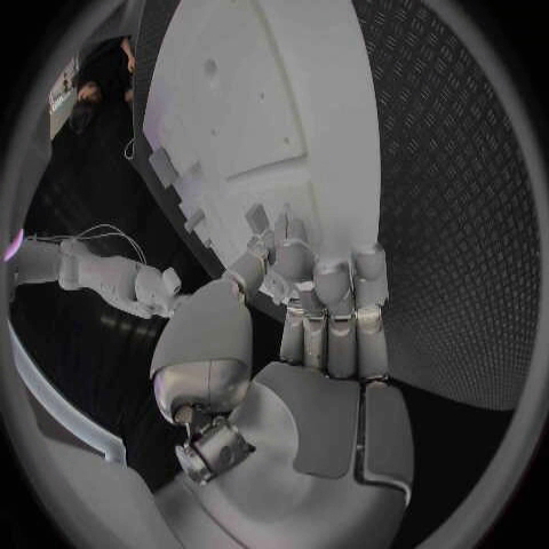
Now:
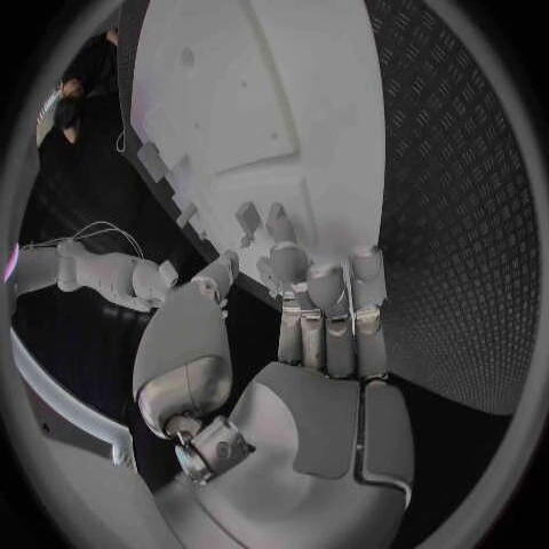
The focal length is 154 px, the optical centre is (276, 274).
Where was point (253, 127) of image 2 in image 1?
[266, 133]
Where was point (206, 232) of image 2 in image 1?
[211, 240]
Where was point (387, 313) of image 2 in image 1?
[387, 313]
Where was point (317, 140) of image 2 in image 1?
[323, 144]
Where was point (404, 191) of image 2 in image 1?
[399, 186]
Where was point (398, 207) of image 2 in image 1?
[395, 202]
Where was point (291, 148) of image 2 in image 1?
[300, 151]
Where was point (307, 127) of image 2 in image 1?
[314, 133]
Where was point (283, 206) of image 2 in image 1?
[290, 207]
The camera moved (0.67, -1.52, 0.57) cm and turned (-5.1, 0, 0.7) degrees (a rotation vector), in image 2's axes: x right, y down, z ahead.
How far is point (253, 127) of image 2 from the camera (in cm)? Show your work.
Match in image 1: (266, 133)
Lens distortion: too large to triangulate
Depth ≈ 8.1 cm
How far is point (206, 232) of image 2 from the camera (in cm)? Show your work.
Match in image 1: (211, 240)
Lens distortion: too large to triangulate
Depth ≈ 29.3 cm
